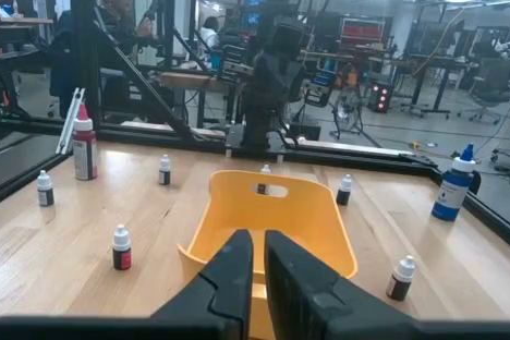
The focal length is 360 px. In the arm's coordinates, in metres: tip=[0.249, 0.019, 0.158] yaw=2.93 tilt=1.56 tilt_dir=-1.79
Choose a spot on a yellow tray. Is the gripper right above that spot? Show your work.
Yellow tray: at (296, 210)
Going straight down, the gripper lands: below the image
Gap right in the image ≈ 0.097 m
Gap up in the image ≈ 0.306 m
Image right, in the arm's axes = (cos(yaw), sin(yaw)) = (cos(2.93), sin(2.93)) = (-0.978, 0.210)
Image up, in the arm's axes = (-sin(yaw), cos(yaw)) = (-0.210, -0.978)
Move = gap right × image right + gap up × image up = 0.097 × (-0.978, 0.210) + 0.306 × (-0.210, -0.978) = (-0.159, -0.279) m
New position = tip + move = (0.249, 0.019) + (-0.159, -0.279) = (0.090, -0.260) m
Distance to move = √((-0.159)² + (-0.279)²) = 0.321 m
Lined up (within 0.02 m)? 0.321 ≥ 0.02, so no
